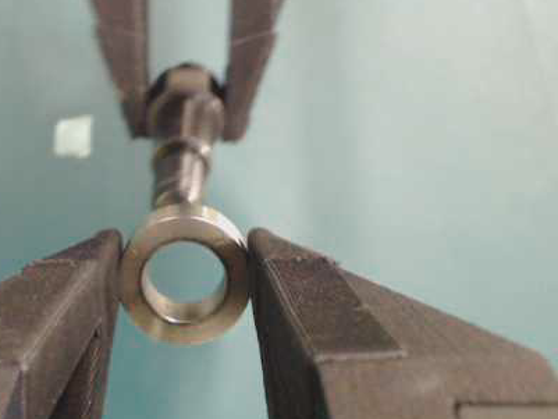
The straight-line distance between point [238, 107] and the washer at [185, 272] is 9 cm.
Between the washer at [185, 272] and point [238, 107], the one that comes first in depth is point [238, 107].
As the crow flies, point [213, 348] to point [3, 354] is 17 cm.
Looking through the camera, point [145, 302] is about 16 cm away.
